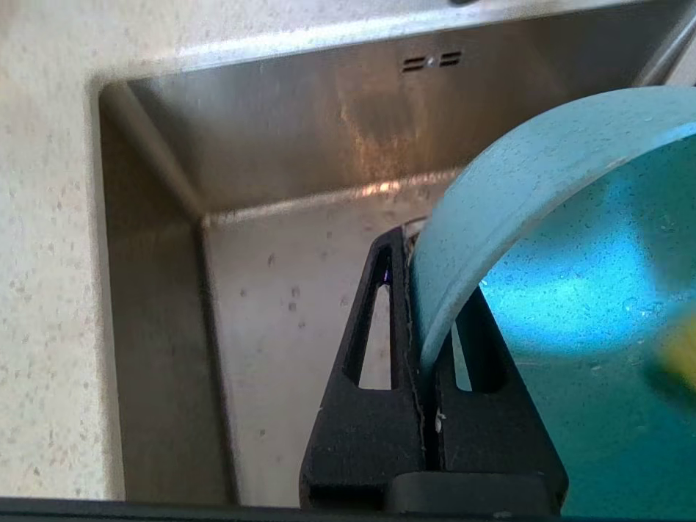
Depth reading at point (x=121, y=232) (millimetres)? Just the number.
Answer: 316
Distance of point (x=691, y=219) relative to the teal bowl @ (x=625, y=290) (millimetres)? Just the number.
Answer: 31
Give the depth of point (x=386, y=66) relative to the camera. [millimetres] Just the number.
Answer: 384
